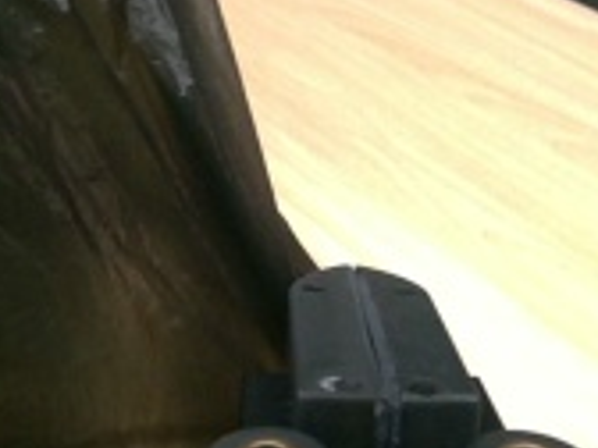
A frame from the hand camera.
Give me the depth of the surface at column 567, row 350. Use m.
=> 0.279
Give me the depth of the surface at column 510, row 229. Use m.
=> 0.324
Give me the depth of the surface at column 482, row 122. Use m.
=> 0.377
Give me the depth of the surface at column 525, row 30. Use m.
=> 0.437
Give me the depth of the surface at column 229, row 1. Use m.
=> 0.470
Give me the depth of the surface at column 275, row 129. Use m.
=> 0.378
